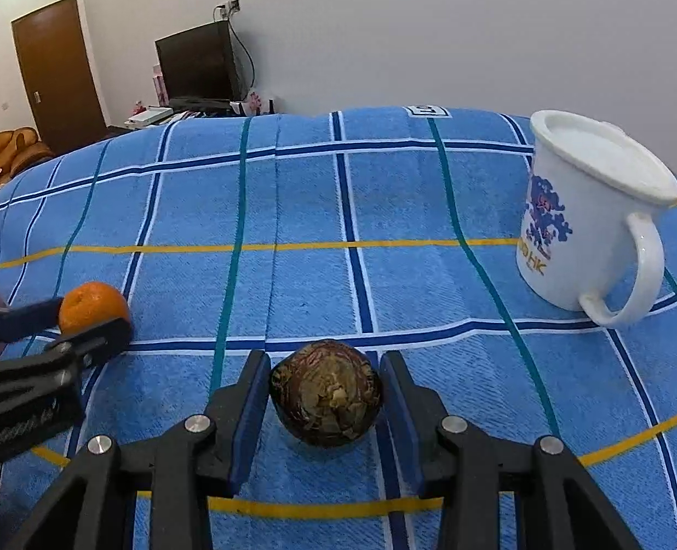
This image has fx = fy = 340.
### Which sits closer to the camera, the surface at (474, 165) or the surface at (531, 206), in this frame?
The surface at (531, 206).

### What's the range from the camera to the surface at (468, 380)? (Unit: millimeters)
138 millimetres.

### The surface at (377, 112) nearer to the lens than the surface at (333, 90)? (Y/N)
Y.

